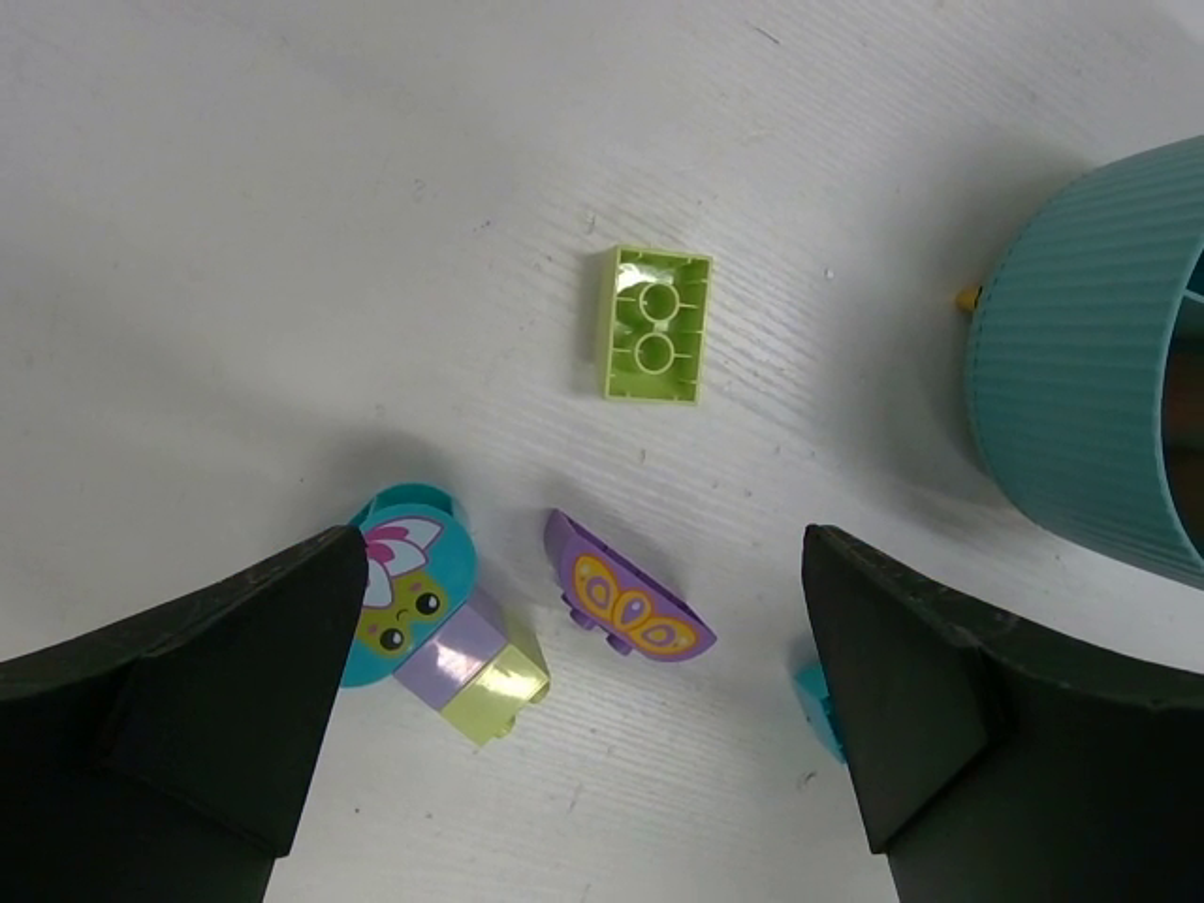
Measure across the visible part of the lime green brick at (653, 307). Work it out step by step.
Real size ≈ 4.7 cm
Endpoints: (646, 401), (658, 251)
Size in pixels = √((658 − 646)² + (401 − 251)²) = 150 px
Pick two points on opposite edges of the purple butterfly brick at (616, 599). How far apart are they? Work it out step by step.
Real size ≈ 2.3 cm
Endpoints: (596, 627), (638, 570)
Size in pixels = √((638 − 596)² + (627 − 570)²) = 71 px
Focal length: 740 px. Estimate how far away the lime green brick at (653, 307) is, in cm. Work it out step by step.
Distance = focal length × real size ÷ size in pixels = 740 × 4.7 ÷ 150 = 23.2 cm
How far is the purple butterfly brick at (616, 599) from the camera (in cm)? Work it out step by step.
Distance = focal length × real size ÷ size in pixels = 740 × 2.3 ÷ 71 = 24.0 cm
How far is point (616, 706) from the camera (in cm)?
27.5
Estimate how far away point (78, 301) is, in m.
0.21
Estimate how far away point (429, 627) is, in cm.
22.2
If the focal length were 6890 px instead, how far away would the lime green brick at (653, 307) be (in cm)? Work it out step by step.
Distance = focal length × real size ÷ size in pixels = 6890 × 4.7 ÷ 150 = 215.9 cm
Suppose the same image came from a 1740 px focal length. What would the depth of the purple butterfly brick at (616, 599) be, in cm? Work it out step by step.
Distance = focal length × real size ÷ size in pixels = 1740 × 2.3 ÷ 71 = 56.4 cm
